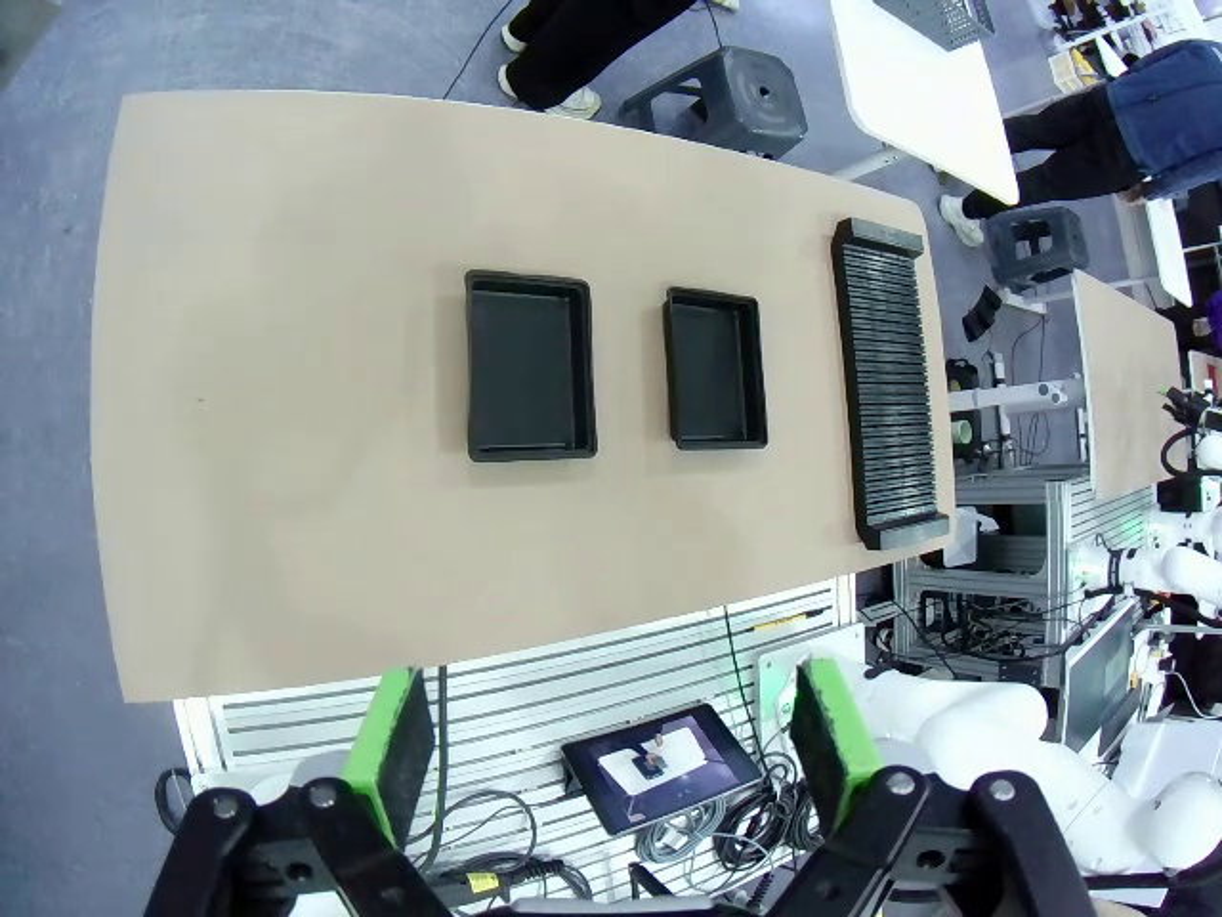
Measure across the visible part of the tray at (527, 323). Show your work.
Actual size ≈ 12.8 cm
Edge pixels: (471, 367), (591, 365)
Apparent size = √((591 - 471)² + (367 - 365)²) = 120 px
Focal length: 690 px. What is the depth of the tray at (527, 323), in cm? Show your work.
Depth = focal length · actual size / apparent size = 690 · 12.8 / 120 = 73.6 cm
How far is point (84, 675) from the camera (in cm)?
112.1
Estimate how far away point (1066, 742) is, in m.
1.567
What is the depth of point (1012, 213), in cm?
262.7
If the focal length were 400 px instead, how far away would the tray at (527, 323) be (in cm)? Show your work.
Depth = focal length · actual size / apparent size = 400 · 12.8 / 120 = 42.7 cm
